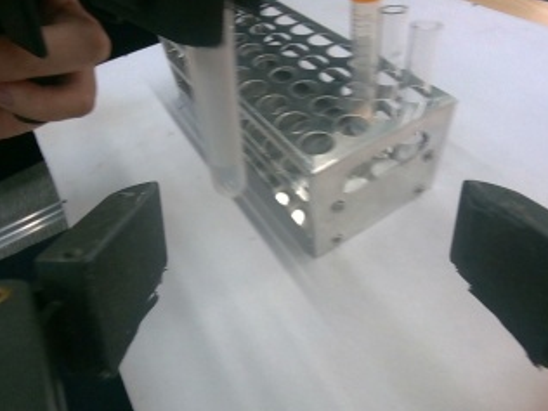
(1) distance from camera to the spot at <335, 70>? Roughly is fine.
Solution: Roughly 24 centimeters
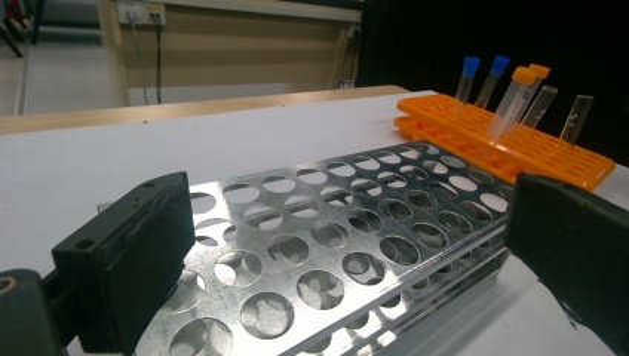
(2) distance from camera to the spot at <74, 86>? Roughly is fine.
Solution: Roughly 219 centimeters
